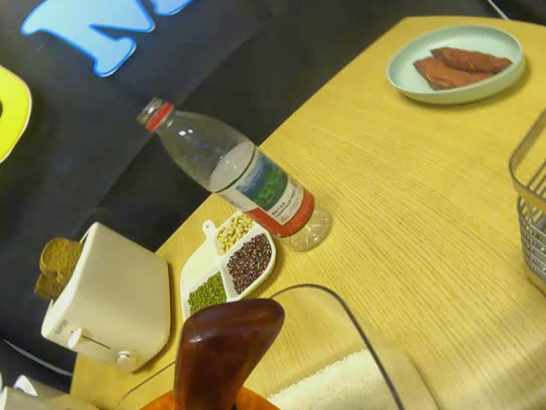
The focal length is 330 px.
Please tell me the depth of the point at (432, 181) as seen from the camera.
29.6 centimetres from the camera.
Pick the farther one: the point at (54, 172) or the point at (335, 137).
The point at (54, 172) is the farther one.
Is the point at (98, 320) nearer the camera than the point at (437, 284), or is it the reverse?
The point at (437, 284) is nearer the lens.
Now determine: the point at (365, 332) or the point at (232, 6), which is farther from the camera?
The farther one is the point at (232, 6).
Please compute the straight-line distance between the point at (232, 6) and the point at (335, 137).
The distance is about 40.3 centimetres.
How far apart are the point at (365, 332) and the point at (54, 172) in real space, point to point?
Roughly 72.0 centimetres.
